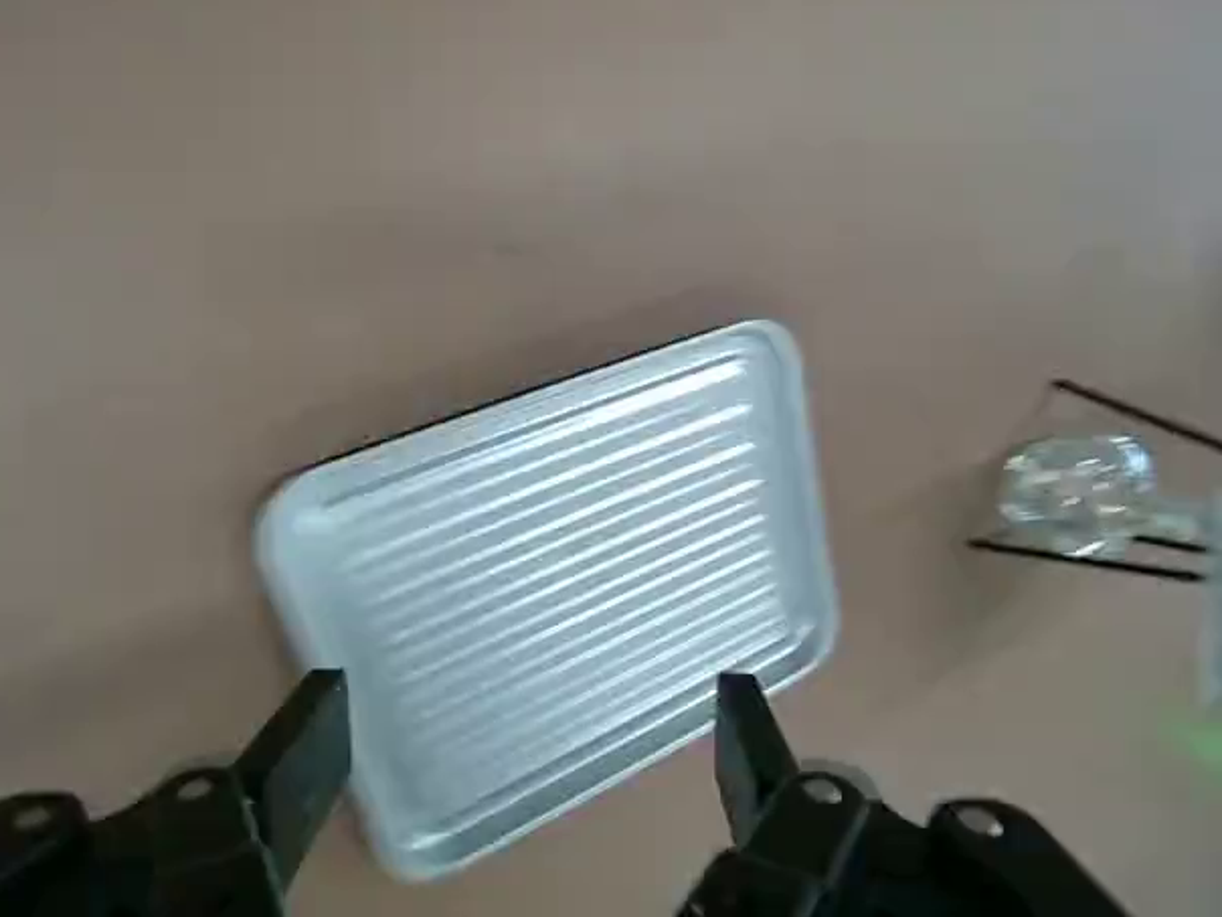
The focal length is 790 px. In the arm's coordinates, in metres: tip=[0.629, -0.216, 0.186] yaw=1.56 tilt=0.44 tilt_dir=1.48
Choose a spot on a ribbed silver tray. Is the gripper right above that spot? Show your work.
Ribbed silver tray: pixel (531, 577)
Spot straight below the gripper: (375, 505)
Offset right in the image ≈ 0.069 m
Offset up in the image ≈ -0.043 m
Image right, in the arm's axes = (cos(yaw), sin(yaw)) = (cos(1.56), sin(1.56)) = (0.011, 1.000)
Image up, in the arm's axes = (-sin(yaw), cos(yaw)) = (-1.000, 0.011)
Move = offset right × image right + offset up × image up = 0.069 × (0.011, 1.000) + (-0.043) × (-1.000, 0.011) = (0.044, 0.069) m
Goal = tip + move = (0.629, -0.216) + (0.044, 0.069) = (0.673, -0.147) m
Length of the move = √(0.044² + 0.069²) = 0.082 m
Lined up (within 0.02 m)? 0.082 ≥ 0.02, so no
